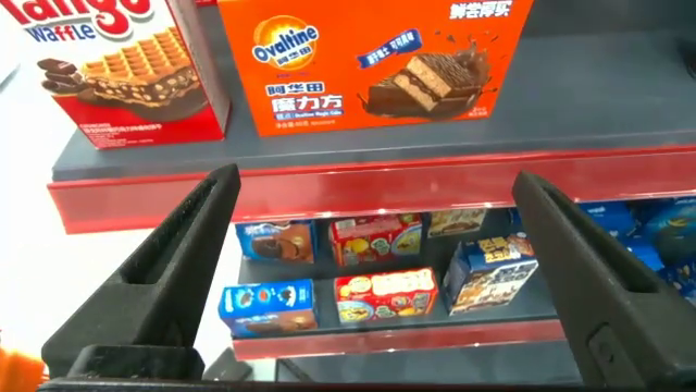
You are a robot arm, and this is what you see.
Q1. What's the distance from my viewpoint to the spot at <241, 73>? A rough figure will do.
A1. 22 cm.

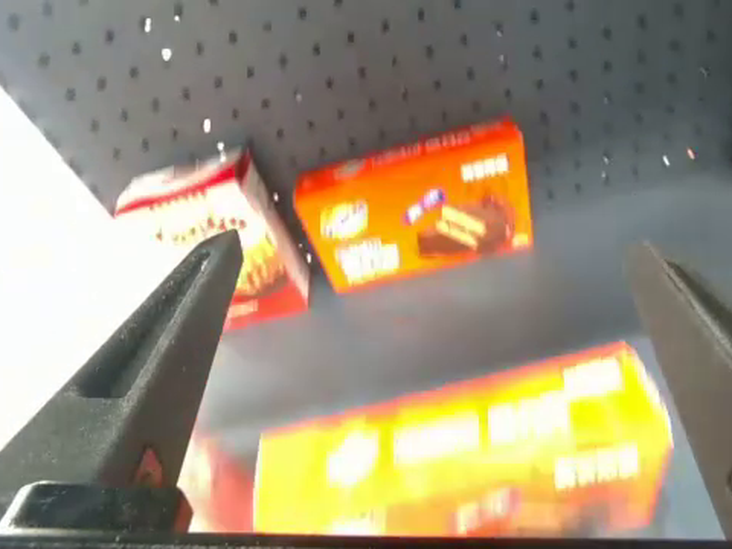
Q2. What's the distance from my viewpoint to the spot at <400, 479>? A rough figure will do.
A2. 23 cm.

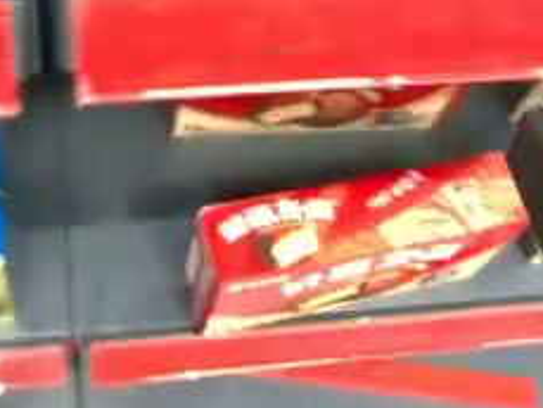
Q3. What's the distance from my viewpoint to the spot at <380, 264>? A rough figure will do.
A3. 58 cm.

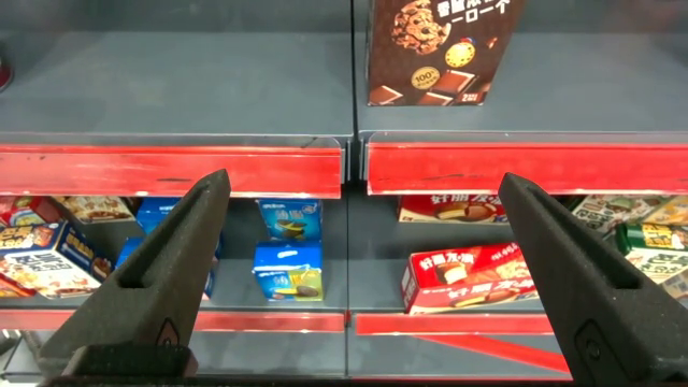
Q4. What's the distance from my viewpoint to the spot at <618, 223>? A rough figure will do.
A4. 58 cm.

